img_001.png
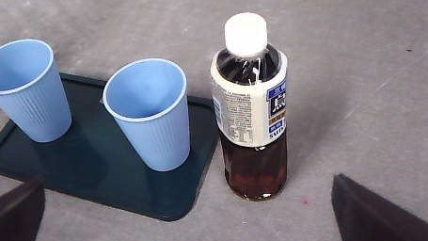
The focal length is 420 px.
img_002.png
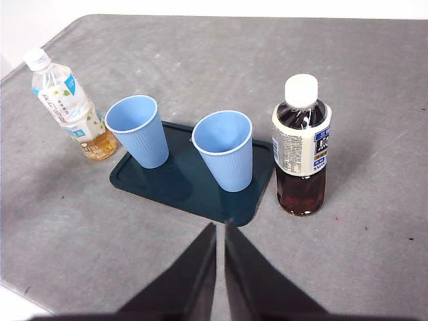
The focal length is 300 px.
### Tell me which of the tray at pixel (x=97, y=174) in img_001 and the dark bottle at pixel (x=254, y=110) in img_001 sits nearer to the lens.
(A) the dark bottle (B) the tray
(A)

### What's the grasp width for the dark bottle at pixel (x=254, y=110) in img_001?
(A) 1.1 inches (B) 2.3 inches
(B)

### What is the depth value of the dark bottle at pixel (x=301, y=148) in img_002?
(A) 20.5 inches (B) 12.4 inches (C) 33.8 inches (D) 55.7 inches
(B)

